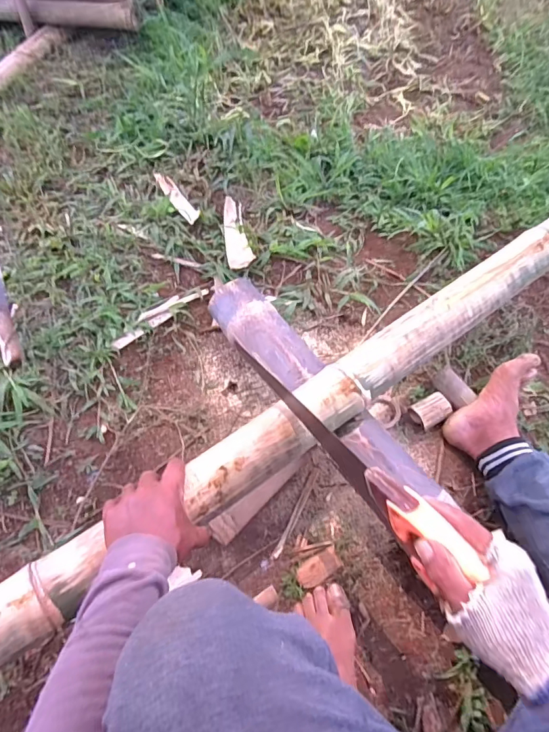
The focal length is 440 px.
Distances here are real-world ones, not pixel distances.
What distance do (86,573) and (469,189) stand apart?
1.20 metres

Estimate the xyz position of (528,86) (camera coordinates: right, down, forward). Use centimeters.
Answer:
(86.0, -94.4, 149.9)

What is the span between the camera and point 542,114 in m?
1.41

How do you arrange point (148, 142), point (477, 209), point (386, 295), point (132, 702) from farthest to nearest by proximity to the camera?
point (148, 142) > point (477, 209) > point (386, 295) > point (132, 702)

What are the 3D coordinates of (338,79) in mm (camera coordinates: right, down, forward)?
(221, -991, 1533)

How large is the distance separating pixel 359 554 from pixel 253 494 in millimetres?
192

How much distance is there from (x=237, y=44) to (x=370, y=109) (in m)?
0.65

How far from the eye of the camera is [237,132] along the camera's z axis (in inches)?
49.57

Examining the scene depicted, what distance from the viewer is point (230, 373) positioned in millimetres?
892

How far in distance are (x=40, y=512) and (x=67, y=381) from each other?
0.24 m

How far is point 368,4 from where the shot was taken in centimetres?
195.1

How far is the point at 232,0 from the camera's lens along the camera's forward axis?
76.00 inches

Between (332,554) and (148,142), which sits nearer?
(332,554)

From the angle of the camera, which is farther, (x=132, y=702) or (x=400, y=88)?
(x=400, y=88)

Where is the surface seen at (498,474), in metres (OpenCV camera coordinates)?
(0.359, 0.173, 0.712)

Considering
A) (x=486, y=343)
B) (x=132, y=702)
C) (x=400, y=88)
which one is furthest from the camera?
(x=400, y=88)

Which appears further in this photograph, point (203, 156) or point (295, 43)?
point (295, 43)

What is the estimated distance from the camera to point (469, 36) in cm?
178.9

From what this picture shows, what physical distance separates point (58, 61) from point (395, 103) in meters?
1.19

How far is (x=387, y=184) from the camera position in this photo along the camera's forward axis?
120.7cm

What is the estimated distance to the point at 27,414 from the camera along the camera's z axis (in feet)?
2.61

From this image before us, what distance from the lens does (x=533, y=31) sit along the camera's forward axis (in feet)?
5.70

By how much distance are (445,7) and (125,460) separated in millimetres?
2351
